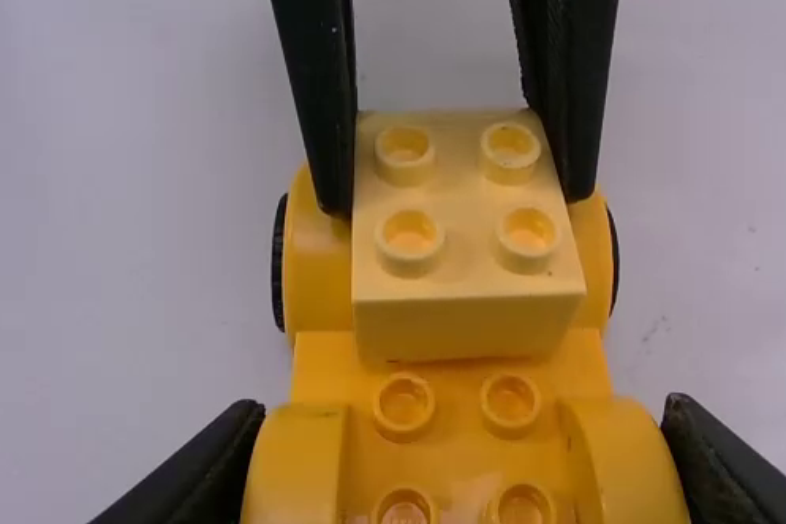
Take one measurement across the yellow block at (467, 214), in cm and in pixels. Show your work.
True size ≈ 4.0 cm
Endpoints: (465, 112), (470, 357)
Size in the image = √((470 - 465)² + (357 - 112)²) = 245 px
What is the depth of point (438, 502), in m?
0.085
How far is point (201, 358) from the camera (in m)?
0.119
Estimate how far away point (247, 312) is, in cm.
12.7
